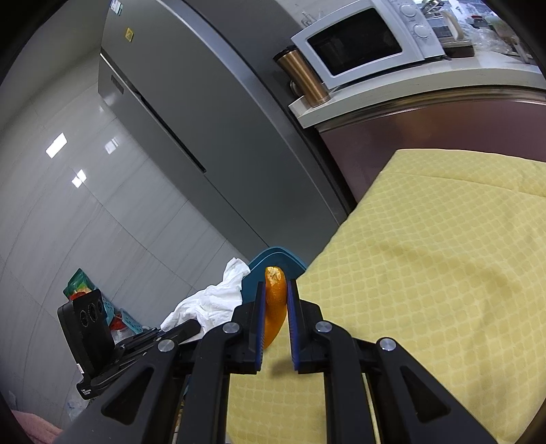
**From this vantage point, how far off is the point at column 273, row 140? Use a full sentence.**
In camera coordinates, the point at column 273, row 140 has a depth of 550 mm.

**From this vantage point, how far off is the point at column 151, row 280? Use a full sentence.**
In camera coordinates, the point at column 151, row 280 has a depth of 1126 mm.

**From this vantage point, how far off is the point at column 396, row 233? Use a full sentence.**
In camera coordinates, the point at column 396, row 233 has a depth of 192 mm.

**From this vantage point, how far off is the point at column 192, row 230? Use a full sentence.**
In camera coordinates, the point at column 192, row 230 has a depth of 1301 mm.

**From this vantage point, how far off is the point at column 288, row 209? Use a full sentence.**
In camera coordinates, the point at column 288, row 209 has a depth of 786 mm.

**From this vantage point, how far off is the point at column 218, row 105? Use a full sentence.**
In camera coordinates, the point at column 218, row 105 has a depth of 526 mm.

